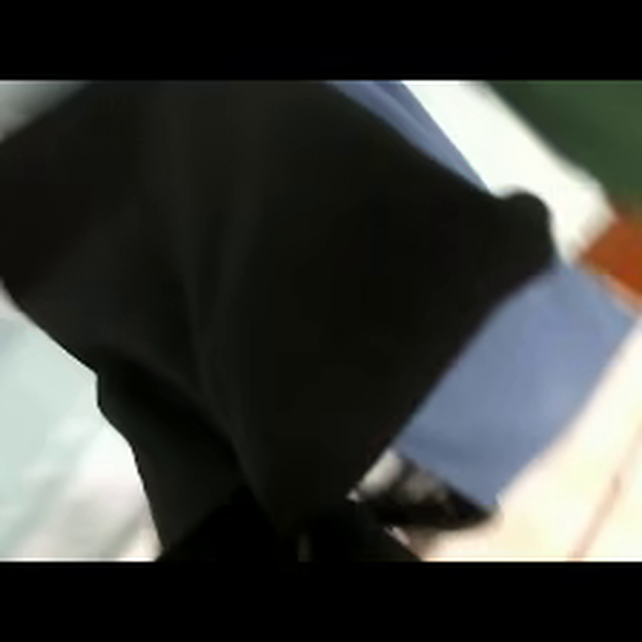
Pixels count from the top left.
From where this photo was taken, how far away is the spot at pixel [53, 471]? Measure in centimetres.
Close to 45.0cm.

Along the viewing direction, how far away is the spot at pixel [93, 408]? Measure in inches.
That's 17.3in.

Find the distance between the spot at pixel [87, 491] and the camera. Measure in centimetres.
45.8cm, roughly.

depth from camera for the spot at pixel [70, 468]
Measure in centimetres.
Close to 45.2cm.

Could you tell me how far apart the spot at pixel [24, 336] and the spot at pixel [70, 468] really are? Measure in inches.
3.8in or so.

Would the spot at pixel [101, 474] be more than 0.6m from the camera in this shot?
no

